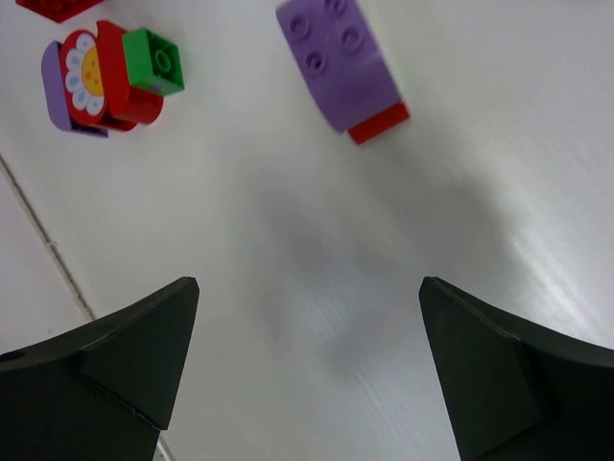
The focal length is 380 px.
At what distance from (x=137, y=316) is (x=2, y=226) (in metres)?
0.326

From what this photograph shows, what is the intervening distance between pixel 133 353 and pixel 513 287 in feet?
0.606

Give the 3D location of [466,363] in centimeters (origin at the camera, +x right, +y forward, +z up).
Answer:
(4.4, 10.8, -3.7)

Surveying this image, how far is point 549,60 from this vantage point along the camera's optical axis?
7.35 inches

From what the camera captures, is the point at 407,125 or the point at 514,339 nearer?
the point at 514,339

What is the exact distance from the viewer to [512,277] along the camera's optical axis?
200 mm

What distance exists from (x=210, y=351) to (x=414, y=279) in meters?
0.154

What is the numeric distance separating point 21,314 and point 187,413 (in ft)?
0.601

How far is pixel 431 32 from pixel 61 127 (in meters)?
0.251

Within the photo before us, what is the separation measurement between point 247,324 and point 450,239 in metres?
0.143

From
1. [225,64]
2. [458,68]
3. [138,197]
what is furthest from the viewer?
[138,197]

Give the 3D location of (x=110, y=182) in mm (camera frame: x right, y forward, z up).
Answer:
(-158, 291, 40)

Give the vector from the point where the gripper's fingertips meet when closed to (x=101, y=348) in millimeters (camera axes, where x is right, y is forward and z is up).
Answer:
(-44, -66, -3)

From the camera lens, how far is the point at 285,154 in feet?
0.785

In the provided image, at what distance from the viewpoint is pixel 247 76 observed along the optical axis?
0.244m

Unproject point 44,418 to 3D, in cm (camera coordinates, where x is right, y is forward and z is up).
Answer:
(-4.7, 6.5, -3.2)

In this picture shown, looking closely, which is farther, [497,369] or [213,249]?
[213,249]

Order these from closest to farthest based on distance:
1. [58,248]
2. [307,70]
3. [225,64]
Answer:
[307,70] < [225,64] < [58,248]

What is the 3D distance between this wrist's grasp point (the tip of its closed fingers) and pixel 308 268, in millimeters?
91

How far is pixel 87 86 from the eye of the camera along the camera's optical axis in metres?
0.251

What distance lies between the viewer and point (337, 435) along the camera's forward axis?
0.242m

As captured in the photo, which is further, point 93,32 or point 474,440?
point 93,32

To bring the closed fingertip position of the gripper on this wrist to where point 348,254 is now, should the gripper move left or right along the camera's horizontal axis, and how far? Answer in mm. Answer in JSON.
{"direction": "right", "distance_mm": 24}

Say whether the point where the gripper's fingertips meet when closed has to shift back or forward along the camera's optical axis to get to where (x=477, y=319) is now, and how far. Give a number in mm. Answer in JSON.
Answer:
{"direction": "back", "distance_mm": 48}

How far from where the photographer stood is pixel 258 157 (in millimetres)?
246

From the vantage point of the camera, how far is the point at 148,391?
106 millimetres

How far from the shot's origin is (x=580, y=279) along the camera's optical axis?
0.189 m
